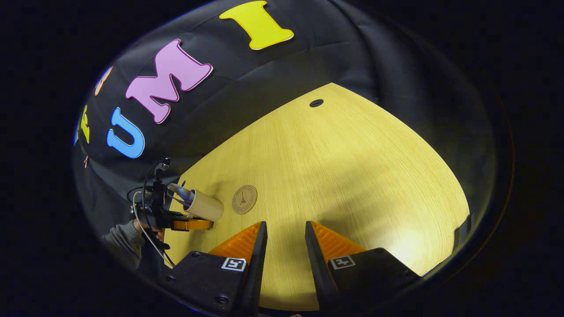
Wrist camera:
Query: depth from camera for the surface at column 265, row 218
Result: The surface at column 265, row 218 sits about 11.6 inches away.
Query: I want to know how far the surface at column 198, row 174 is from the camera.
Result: 26.6 inches, roughly.
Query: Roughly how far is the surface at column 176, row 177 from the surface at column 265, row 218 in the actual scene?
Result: About 36.8 inches.
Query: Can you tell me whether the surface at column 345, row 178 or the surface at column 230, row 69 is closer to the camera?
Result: I'd say the surface at column 345, row 178.
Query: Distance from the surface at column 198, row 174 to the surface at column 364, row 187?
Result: Estimated: 30.0 inches.
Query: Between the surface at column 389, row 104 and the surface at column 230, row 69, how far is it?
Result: That's roughly 27.5 inches.
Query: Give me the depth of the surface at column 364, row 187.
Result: Estimated at 8.7 inches.
